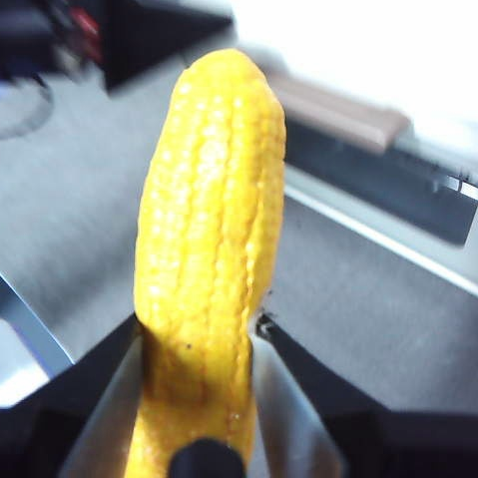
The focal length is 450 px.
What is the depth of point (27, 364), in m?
0.477
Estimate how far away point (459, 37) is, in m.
0.211
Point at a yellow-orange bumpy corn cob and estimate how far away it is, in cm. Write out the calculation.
Location: (210, 248)
Edge pixels: (135, 258), (271, 275)
Size in the image = sqrt((271 - 135)^2 + (275 - 258)^2) = 137 px
Actual size ≈ 3.6 cm
Distance from the camera = focal length * actual size / size in the image = 450 * 3.6 / 137 = 11.8 cm
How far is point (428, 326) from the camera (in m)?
0.380
